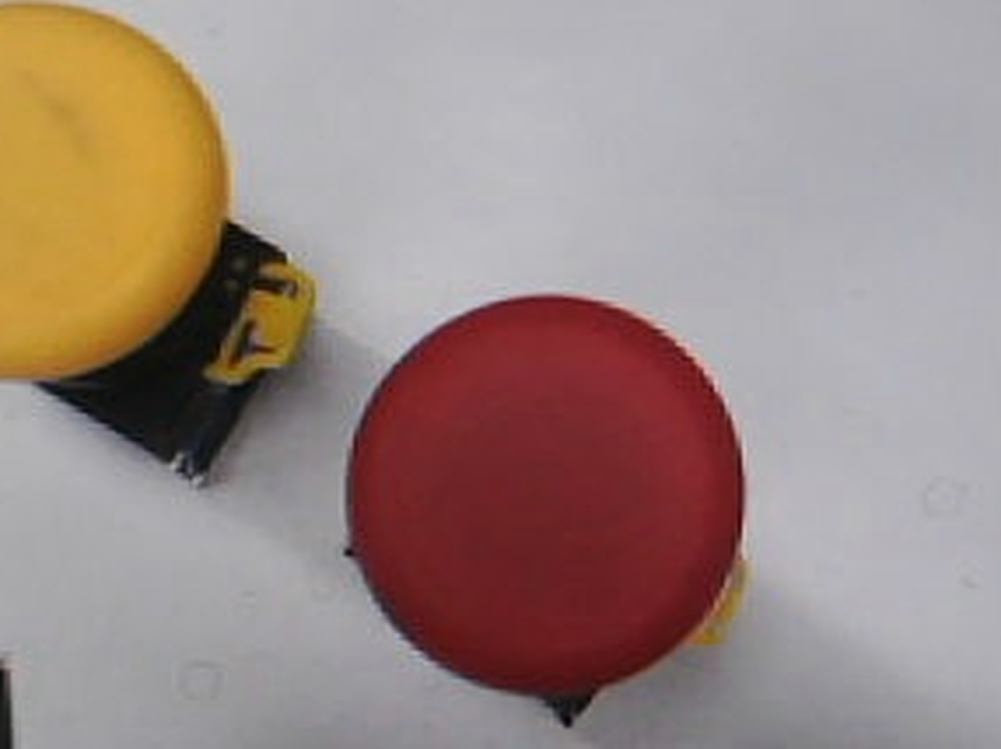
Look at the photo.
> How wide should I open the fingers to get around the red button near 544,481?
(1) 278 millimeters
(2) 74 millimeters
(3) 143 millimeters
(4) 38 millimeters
(4) 38 millimeters
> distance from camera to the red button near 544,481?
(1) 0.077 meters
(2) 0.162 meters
(2) 0.162 meters
